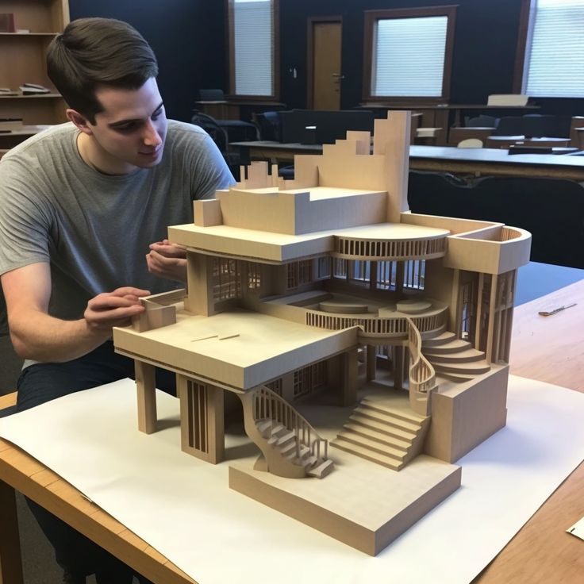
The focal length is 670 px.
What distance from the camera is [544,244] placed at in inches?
205

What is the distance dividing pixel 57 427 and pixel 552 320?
6.50 feet

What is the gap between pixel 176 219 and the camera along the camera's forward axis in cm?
272

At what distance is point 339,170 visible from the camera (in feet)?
6.78

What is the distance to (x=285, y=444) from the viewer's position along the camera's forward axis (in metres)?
1.51

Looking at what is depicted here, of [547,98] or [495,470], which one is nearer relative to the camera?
[495,470]

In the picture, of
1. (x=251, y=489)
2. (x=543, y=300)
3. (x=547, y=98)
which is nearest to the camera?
(x=251, y=489)

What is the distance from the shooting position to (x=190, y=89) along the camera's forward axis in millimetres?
16094

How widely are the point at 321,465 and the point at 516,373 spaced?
3.32 ft

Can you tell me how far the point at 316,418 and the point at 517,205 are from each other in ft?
13.0

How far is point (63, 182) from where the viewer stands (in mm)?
2447

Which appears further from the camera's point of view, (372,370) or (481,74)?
(481,74)

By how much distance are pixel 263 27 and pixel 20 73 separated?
28.7 ft

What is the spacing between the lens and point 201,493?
4.91 ft

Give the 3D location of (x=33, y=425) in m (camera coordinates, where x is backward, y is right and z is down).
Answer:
(-1.81, -0.69, 0.36)

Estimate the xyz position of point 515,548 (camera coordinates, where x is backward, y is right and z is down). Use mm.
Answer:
(-1327, 440, 506)

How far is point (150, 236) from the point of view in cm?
267

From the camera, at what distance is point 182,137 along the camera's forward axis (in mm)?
2729

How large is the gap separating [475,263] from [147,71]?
45.7 inches

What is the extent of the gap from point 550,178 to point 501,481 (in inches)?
168

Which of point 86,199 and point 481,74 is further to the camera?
point 481,74

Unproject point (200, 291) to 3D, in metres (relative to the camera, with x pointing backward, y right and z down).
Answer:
(-1.80, -0.24, 0.00)

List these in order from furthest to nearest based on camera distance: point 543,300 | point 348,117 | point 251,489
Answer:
point 348,117
point 543,300
point 251,489
